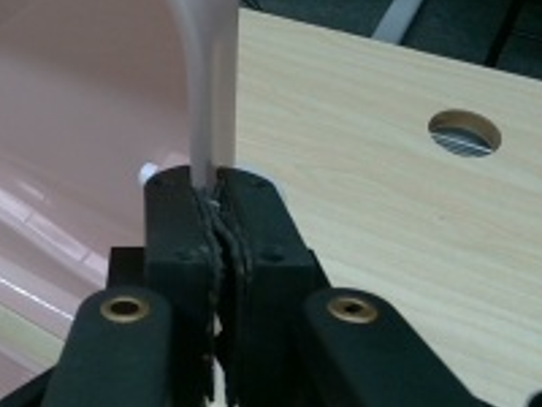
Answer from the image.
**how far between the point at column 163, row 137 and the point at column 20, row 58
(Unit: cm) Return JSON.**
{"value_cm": 5.0}

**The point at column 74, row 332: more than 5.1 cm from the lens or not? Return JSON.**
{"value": true}

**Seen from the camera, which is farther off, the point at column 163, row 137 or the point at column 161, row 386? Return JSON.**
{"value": "point at column 163, row 137"}

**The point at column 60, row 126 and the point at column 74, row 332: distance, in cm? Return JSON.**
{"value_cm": 11.9}

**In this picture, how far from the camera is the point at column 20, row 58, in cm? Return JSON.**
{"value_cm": 15.9}

